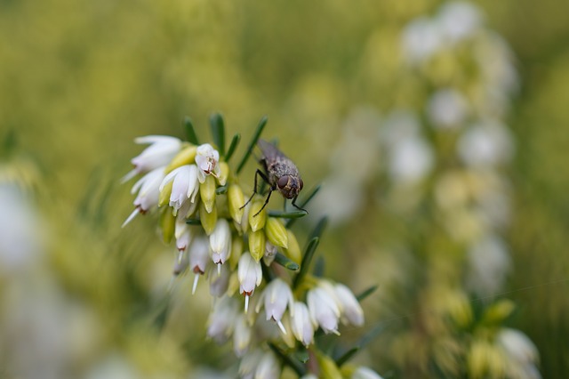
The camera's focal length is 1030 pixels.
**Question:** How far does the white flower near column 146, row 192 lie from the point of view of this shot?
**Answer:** It's 0.088 metres away.

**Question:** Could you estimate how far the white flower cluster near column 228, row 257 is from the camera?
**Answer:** 0.086 metres, roughly.

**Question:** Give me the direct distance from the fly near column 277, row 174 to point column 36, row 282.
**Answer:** It's about 0.026 metres.

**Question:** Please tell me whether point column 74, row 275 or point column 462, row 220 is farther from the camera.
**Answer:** The farther one is point column 462, row 220.

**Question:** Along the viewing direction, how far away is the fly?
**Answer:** That's 0.103 metres.

